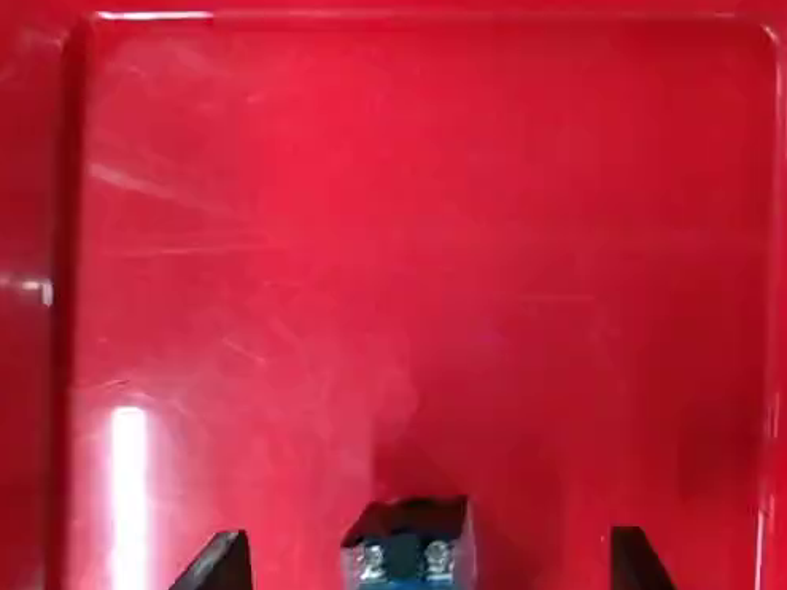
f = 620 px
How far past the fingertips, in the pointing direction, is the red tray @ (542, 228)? Approximately 3.2 centimetres.
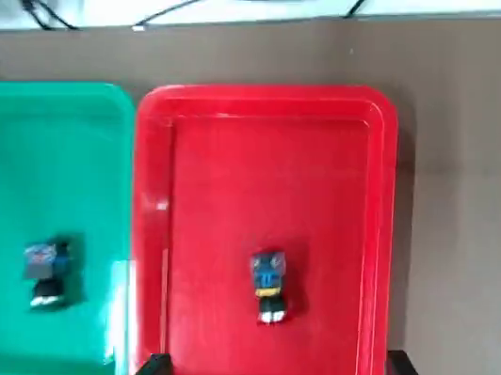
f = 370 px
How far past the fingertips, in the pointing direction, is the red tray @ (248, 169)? Approximately 24.7 centimetres.
